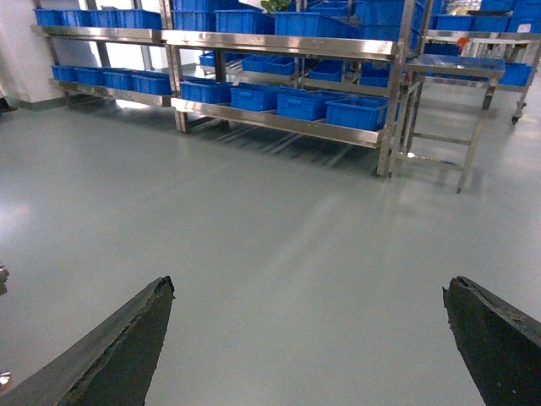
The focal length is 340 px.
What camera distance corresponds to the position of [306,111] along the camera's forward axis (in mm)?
2430

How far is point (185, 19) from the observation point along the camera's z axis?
2.618 meters

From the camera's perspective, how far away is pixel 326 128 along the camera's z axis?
92.05 inches

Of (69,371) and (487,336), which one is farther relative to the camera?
(487,336)

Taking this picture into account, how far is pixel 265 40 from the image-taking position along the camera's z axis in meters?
2.266

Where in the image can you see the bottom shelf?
(279, 123)

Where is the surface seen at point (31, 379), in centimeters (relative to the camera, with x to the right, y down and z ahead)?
(-4.5, 3.1, 6.2)

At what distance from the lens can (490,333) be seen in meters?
0.079

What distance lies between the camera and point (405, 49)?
1.998 metres

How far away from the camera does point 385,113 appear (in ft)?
7.793

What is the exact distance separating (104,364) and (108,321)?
0.040ft

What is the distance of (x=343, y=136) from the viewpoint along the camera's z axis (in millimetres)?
2291

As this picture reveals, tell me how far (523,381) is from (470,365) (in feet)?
0.044

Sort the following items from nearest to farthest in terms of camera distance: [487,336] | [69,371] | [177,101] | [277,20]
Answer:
[69,371] → [487,336] → [277,20] → [177,101]

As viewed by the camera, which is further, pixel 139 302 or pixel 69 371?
pixel 139 302

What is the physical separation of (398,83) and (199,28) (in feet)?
5.080

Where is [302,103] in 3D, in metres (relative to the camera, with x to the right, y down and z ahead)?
(0.188, -0.762, 2.419)
